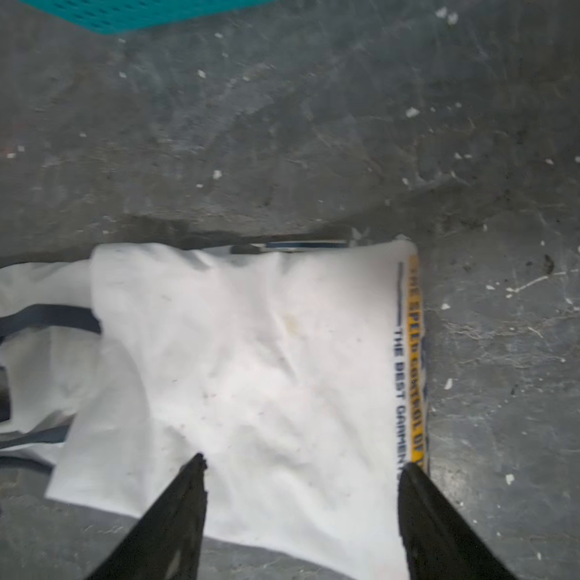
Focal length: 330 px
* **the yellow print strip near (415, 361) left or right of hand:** right
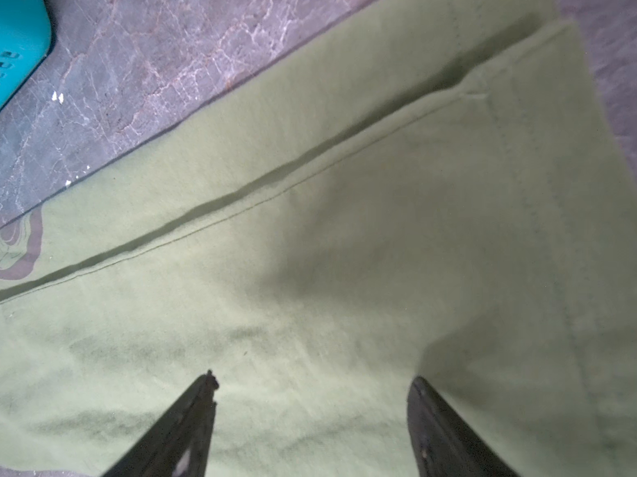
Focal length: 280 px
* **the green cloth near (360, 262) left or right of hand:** right
